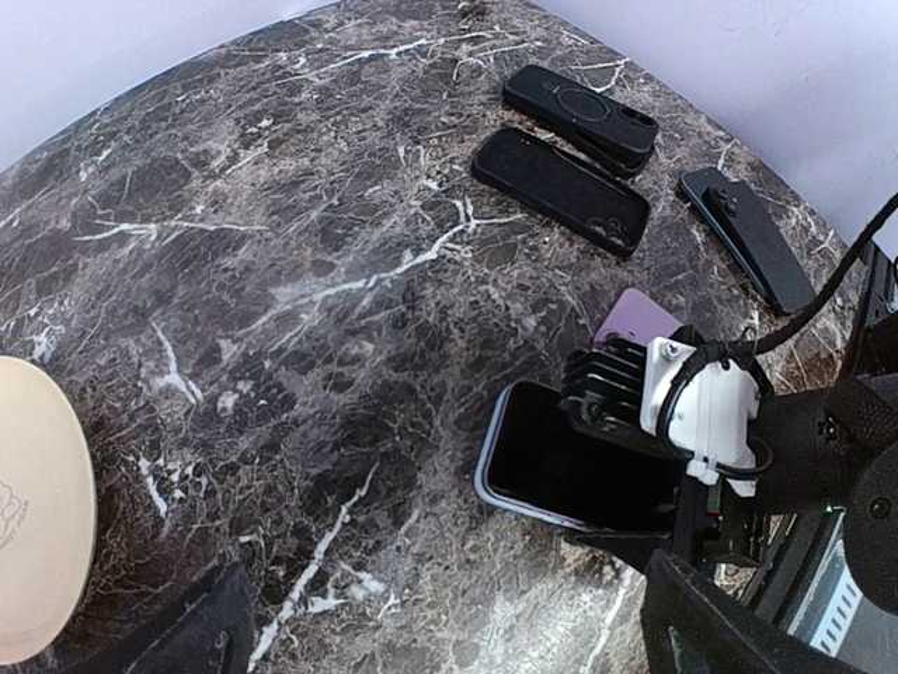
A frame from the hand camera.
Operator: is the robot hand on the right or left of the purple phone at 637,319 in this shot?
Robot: Left
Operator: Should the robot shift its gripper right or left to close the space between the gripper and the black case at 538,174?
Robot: Right
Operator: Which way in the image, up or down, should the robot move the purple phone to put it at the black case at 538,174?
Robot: Up
